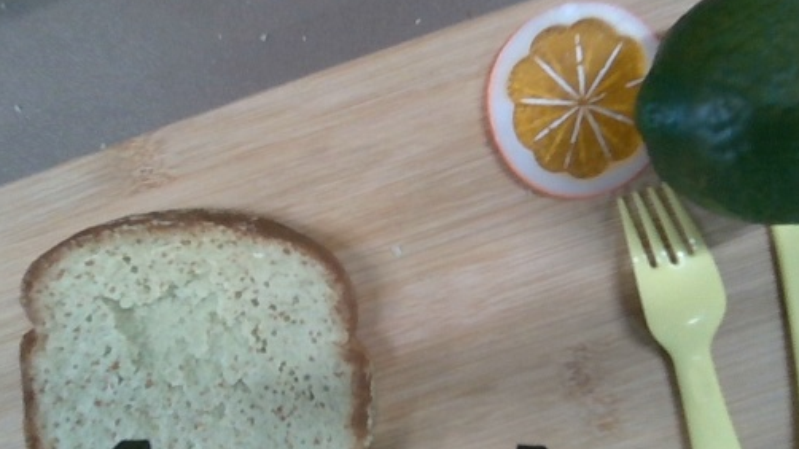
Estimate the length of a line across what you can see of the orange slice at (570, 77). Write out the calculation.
True span ≈ 5.7 cm
Opposite edges: (561, 194), (577, 4)
Span in the image = √((577 − 561)² + (194 − 4)²) = 191 px
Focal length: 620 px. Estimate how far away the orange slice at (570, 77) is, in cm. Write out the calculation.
Distance from the camera = focal length × true span / span in the image = 620 × 5.7 / 191 = 18.5 cm
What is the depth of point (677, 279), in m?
0.193
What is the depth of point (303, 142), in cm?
19.4
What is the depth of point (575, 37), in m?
0.184
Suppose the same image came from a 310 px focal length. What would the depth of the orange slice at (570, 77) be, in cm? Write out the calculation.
Distance from the camera = focal length × true span / span in the image = 310 × 5.7 / 191 = 9.3 cm
